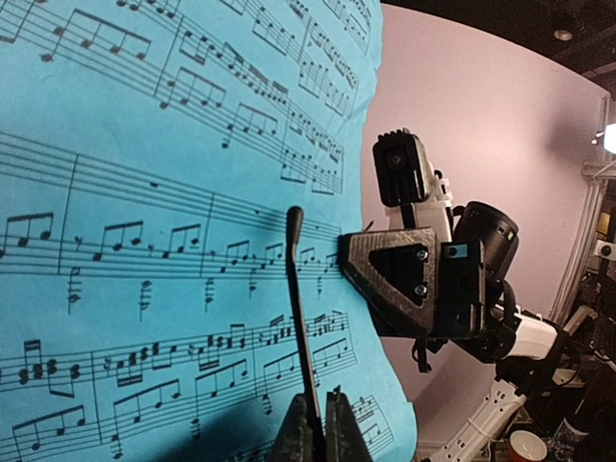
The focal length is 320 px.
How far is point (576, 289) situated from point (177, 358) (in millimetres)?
743

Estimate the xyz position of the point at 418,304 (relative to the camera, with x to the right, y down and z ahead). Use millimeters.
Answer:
(56, 36, 173)

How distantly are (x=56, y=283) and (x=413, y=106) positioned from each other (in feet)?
1.911

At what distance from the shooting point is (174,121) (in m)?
0.078

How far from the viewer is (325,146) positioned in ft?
0.437

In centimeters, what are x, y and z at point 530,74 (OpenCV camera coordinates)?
(42.1, -32.7, 48.5)

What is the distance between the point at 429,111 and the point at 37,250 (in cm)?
59.2

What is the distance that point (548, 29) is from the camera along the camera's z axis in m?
1.470

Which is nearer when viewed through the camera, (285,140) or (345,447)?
(345,447)

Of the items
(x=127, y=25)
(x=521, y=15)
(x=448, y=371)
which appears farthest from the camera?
(x=521, y=15)

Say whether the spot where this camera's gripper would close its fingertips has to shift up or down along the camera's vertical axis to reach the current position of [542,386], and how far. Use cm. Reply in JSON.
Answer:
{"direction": "down", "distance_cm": 17.9}

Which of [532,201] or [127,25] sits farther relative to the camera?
[532,201]

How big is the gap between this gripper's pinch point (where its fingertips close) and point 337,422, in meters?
0.023

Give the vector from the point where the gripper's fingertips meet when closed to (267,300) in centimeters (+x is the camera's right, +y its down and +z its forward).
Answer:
(-1.8, -3.2, 1.5)

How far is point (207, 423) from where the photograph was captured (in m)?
0.086

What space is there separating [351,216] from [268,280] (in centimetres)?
6.0

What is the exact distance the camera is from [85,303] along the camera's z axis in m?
0.061

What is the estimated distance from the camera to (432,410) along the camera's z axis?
0.644m

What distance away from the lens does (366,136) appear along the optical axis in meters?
0.549

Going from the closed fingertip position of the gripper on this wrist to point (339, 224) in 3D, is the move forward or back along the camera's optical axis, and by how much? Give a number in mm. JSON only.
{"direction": "forward", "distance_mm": 49}

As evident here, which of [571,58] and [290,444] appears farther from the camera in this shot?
[571,58]

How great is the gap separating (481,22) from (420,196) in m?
2.116

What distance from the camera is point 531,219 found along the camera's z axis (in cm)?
54.1

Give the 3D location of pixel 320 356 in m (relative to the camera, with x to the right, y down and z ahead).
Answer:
(0.001, 0.047, 0.126)

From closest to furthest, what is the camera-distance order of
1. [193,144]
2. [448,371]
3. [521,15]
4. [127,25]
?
[127,25], [193,144], [448,371], [521,15]

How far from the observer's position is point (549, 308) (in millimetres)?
565
